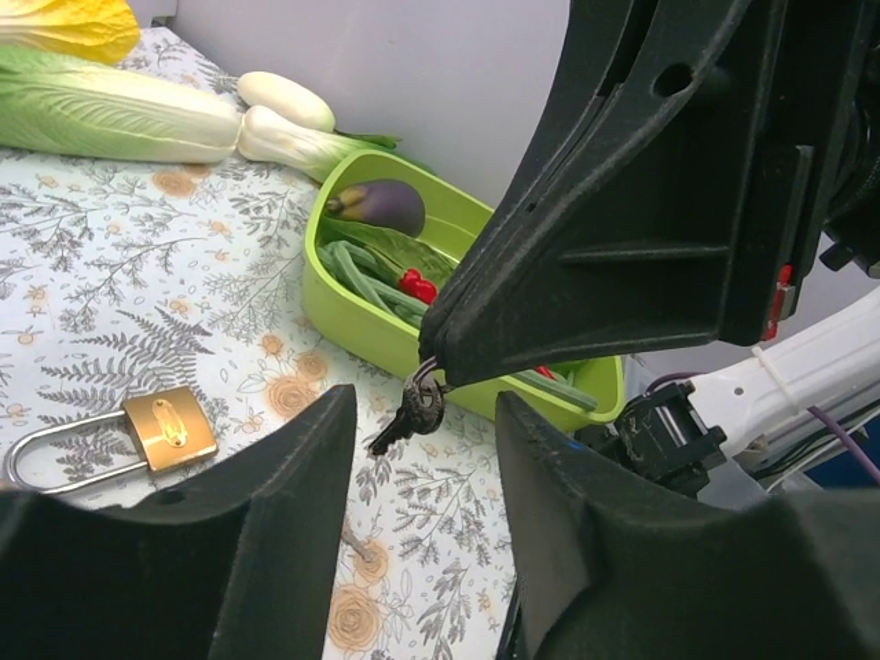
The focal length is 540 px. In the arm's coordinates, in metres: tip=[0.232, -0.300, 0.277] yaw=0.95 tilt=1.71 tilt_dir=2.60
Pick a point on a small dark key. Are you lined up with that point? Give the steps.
Small dark key: at (410, 410)
Going straight down, the gripper lands at: (424, 400)
Offset right in the picture ≈ -0.010 m
Offset up in the picture ≈ -0.020 m
Picture right, in the arm's axes = (cos(yaw), sin(yaw)) = (cos(0.95), sin(0.95)) = (0.582, 0.813)
Picture up, in the arm's axes = (-sin(yaw), cos(yaw)) = (-0.813, 0.582)
Move = offset right · picture right + offset up · picture up = -0.010 · (0.582, 0.813) + (-0.020) · (-0.813, 0.582) = (0.010, -0.020) m
Target = tip + move = (0.232, -0.300) + (0.010, -0.020) = (0.242, -0.320) m
Distance to move = √(0.010² + (-0.020)²) = 0.022 m
Lined up (within 0.02 m)? 0.022 ≥ 0.02, so no
